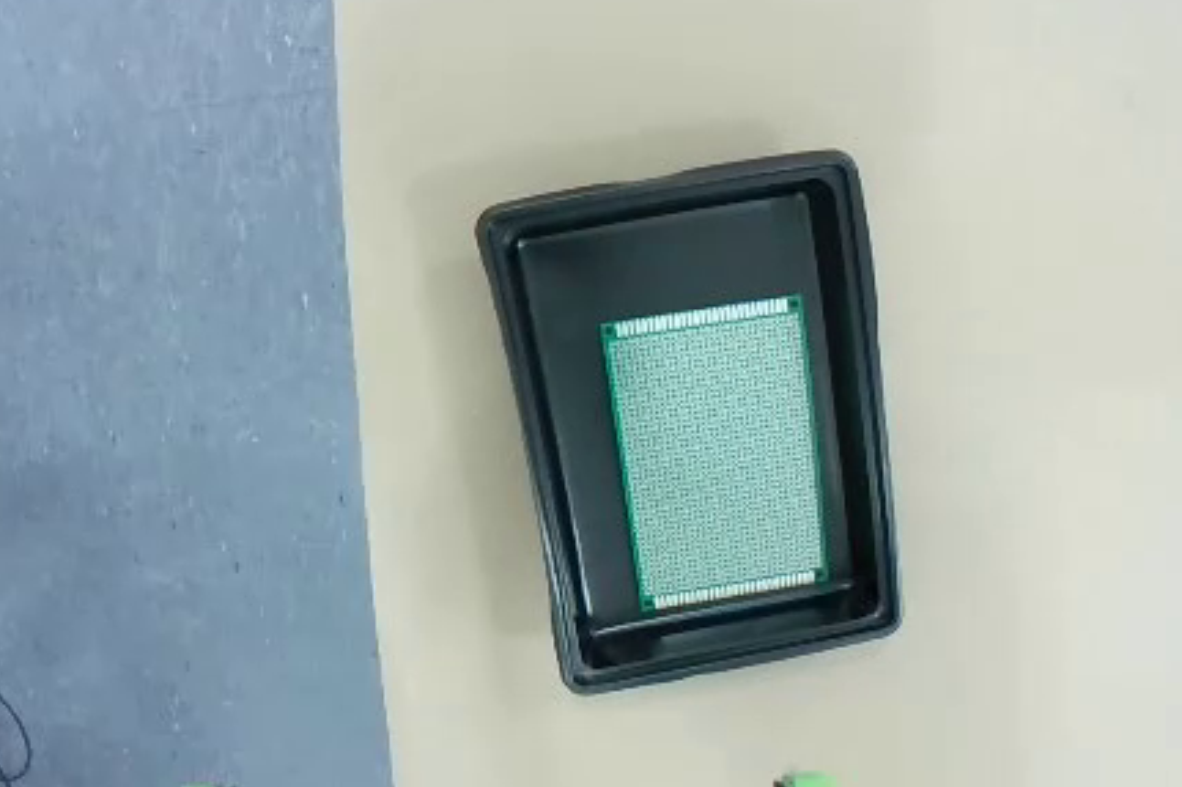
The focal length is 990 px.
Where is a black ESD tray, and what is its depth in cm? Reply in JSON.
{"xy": [741, 231], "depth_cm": 35.9}
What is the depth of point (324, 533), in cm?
134.2
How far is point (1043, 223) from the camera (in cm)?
35.8
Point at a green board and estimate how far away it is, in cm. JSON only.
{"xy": [711, 388], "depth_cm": 37.9}
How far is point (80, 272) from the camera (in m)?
1.247
